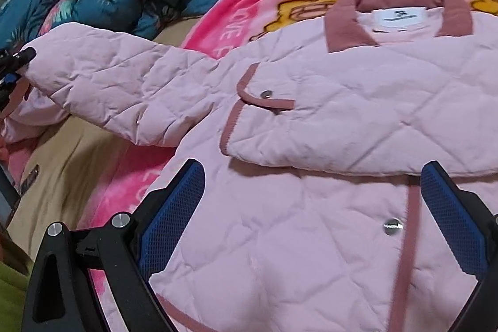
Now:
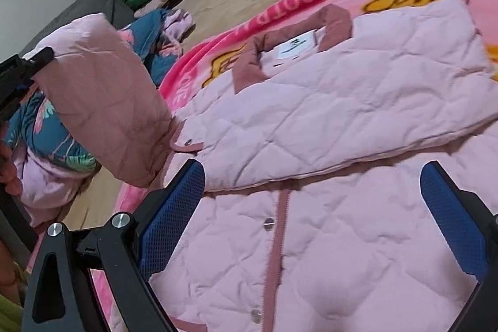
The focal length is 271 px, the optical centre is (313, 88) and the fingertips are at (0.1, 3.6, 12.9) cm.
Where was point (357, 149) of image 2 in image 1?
out of view
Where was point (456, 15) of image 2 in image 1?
out of view
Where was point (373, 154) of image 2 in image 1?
out of view
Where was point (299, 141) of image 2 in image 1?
[450, 133]
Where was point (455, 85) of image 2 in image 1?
out of view
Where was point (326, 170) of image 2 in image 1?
[478, 173]
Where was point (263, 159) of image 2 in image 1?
[399, 144]
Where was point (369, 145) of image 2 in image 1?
out of view
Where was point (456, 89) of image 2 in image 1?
out of view
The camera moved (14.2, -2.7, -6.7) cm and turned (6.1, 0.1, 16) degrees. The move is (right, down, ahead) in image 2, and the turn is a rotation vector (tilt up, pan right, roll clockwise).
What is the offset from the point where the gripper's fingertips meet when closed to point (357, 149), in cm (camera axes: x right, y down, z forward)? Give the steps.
In image 1: out of view, so can't triangulate
Depth by eye ~ 24.3 cm
Right of the camera ~ 4.1 cm
Down from the camera ~ 5.6 cm
From the fingertips = (right, down, depth) - fingertips = (4.1, 5.6, 24.3) - (0.1, 3.6, 12.9) = (4.0, 2.0, 11.4) cm
Between the fingers? no
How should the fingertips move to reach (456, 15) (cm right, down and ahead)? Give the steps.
In image 1: out of view, so can't triangulate
Depth by eye ~ 28.9 cm
Right of the camera ~ 17.5 cm
Down from the camera ~ -9.0 cm
From the fingertips = (right, down, depth) - fingertips = (17.5, -9.0, 28.9) - (0.1, 3.6, 12.9) = (17.4, -12.6, 16.0) cm
Between the fingers? no
